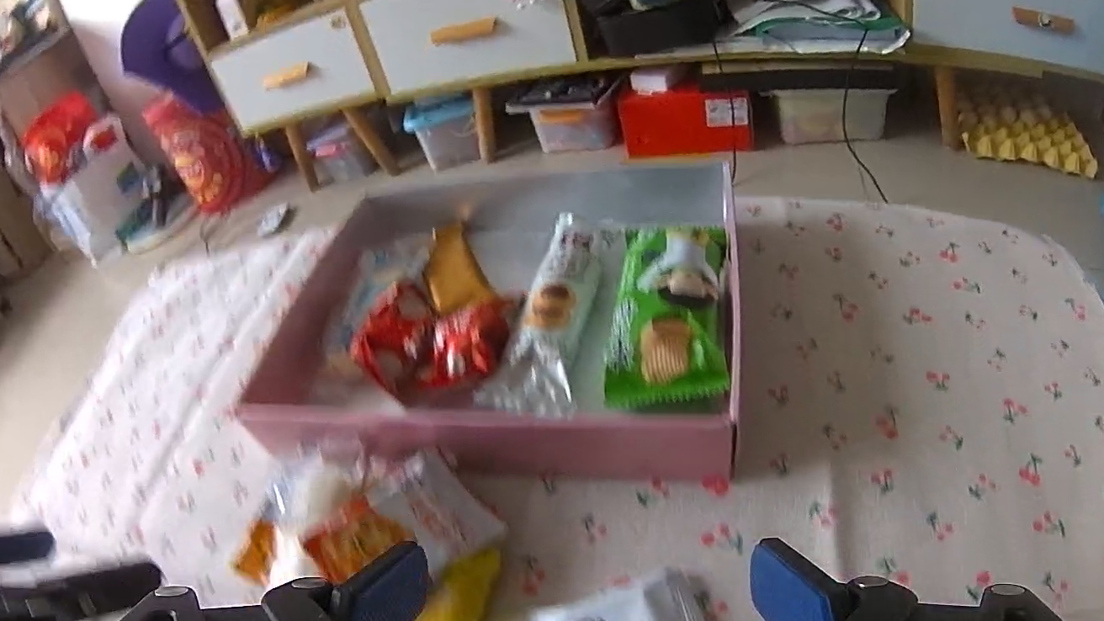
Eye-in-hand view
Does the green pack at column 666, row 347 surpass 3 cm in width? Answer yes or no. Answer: yes
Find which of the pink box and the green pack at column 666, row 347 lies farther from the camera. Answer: pink box
